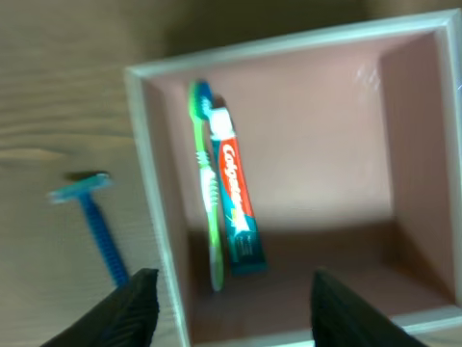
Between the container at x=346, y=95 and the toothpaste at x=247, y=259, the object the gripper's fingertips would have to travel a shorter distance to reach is the toothpaste.
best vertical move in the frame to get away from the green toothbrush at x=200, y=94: down
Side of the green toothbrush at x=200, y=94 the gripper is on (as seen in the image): right
